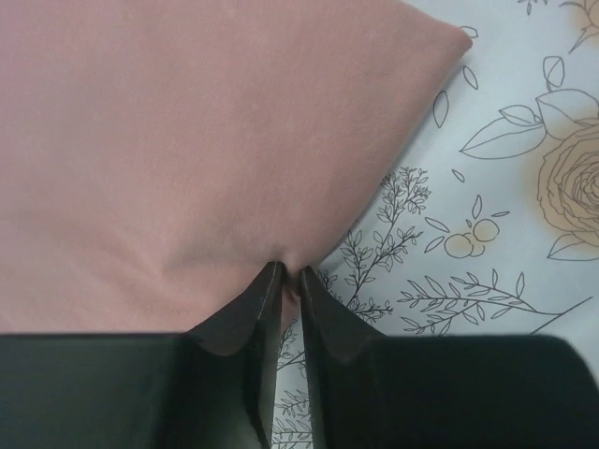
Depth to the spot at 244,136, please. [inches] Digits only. 5.5
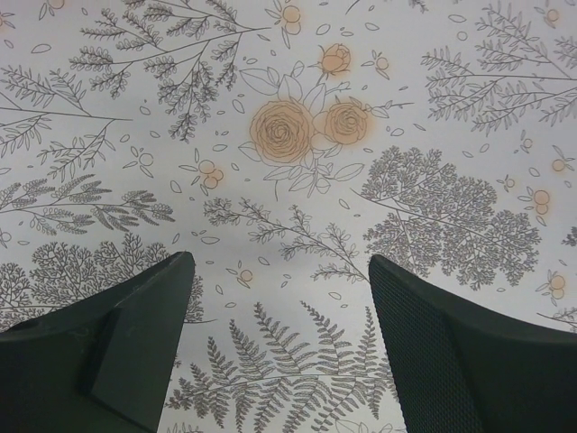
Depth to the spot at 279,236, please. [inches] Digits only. 8.8
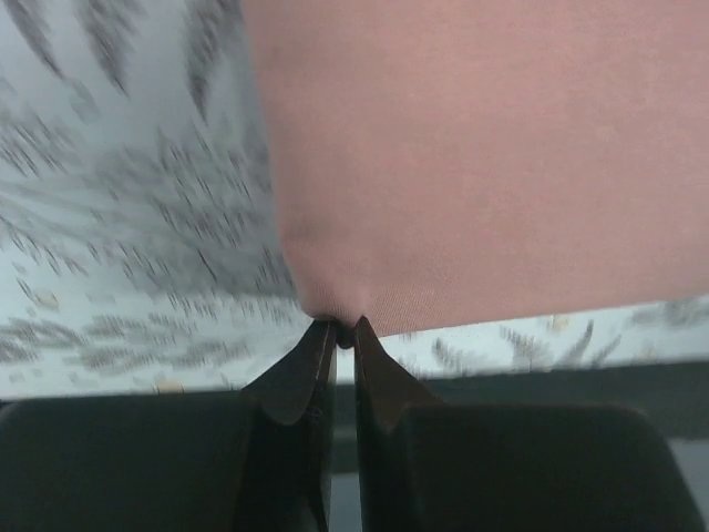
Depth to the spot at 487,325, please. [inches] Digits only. 7.3
